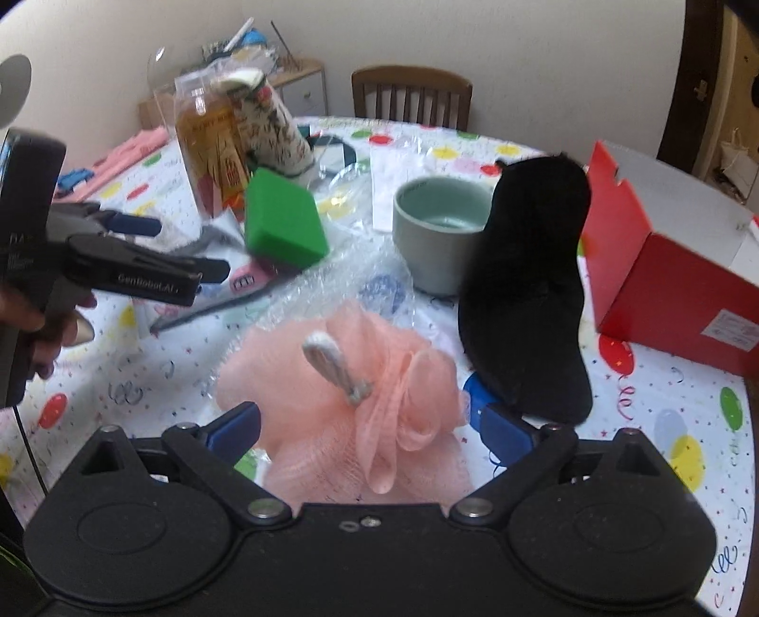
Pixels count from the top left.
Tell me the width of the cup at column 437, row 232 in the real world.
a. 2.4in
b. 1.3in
a
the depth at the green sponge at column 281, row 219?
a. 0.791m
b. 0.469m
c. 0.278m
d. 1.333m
c
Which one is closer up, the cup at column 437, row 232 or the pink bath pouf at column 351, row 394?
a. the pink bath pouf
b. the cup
a
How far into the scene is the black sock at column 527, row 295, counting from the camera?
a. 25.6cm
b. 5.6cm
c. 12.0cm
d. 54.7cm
a
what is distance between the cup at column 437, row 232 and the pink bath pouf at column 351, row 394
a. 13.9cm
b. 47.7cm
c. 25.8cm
a
